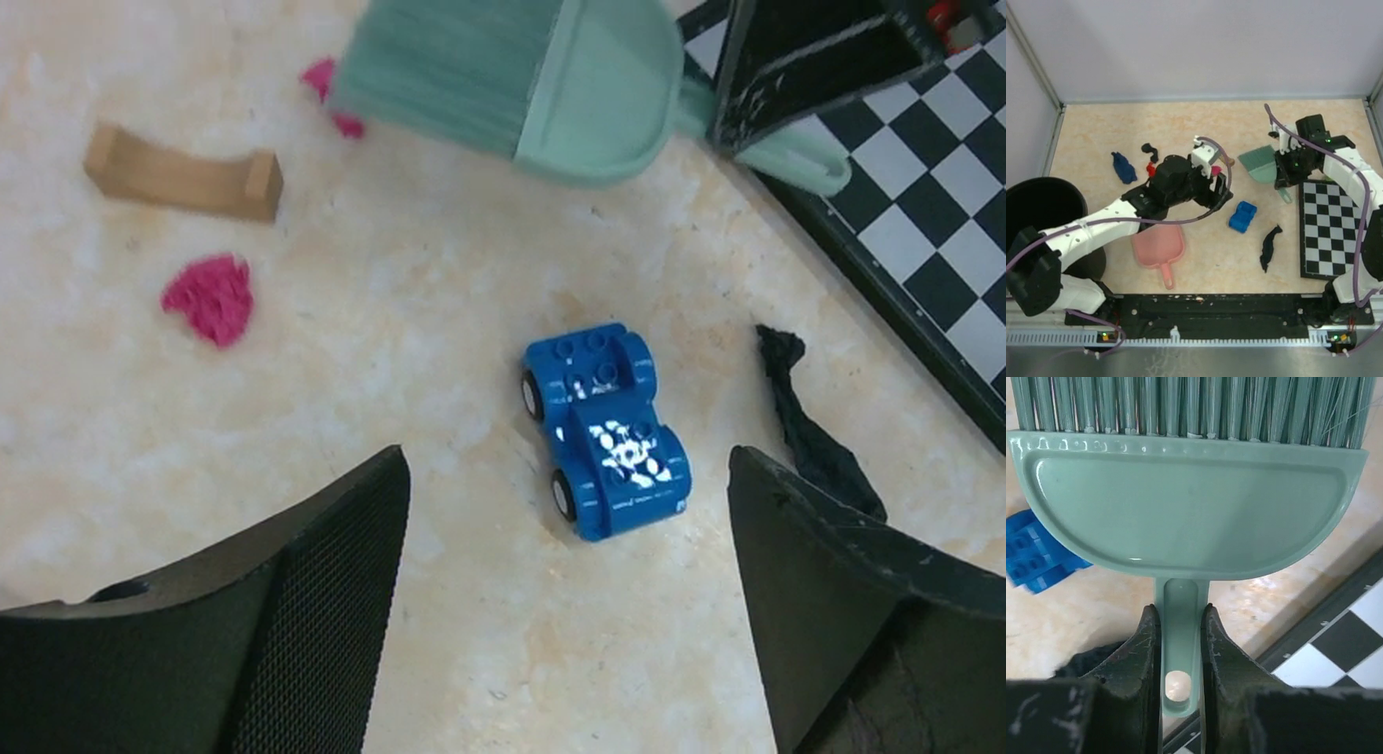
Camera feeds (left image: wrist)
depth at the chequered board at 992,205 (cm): 37.0
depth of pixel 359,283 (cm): 33.5
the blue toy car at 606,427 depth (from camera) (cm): 29.2
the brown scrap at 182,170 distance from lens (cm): 32.9
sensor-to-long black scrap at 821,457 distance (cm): 32.5
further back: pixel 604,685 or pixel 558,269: pixel 558,269
